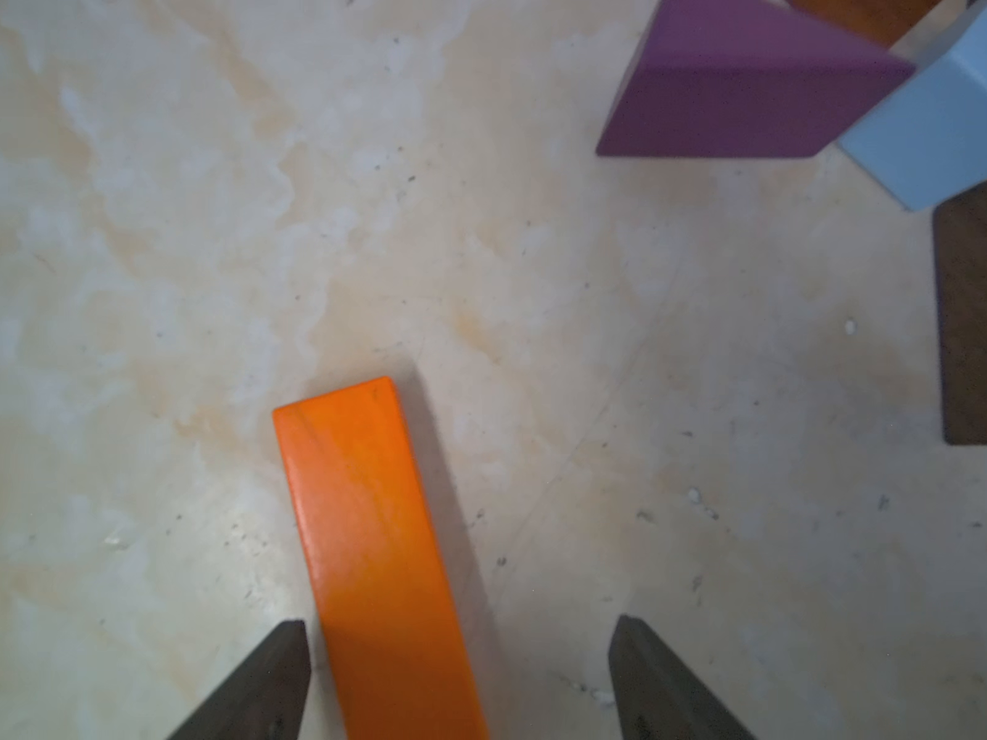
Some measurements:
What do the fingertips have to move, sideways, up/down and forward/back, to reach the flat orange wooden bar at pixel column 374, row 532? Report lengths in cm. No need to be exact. Left by 2 cm, then up by 2 cm, then forward by 0 cm
